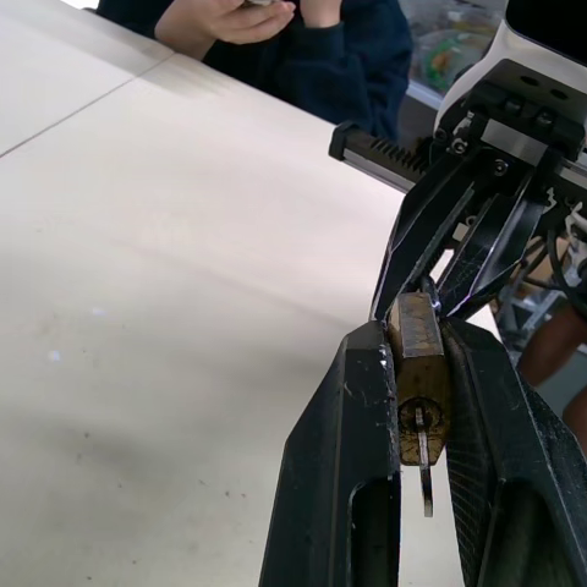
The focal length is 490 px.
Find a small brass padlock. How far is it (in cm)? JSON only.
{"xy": [418, 380], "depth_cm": 8.3}
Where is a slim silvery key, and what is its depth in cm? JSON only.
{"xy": [424, 459], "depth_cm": 8.7}
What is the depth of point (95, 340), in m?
0.228
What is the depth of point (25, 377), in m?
0.200
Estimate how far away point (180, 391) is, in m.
0.227
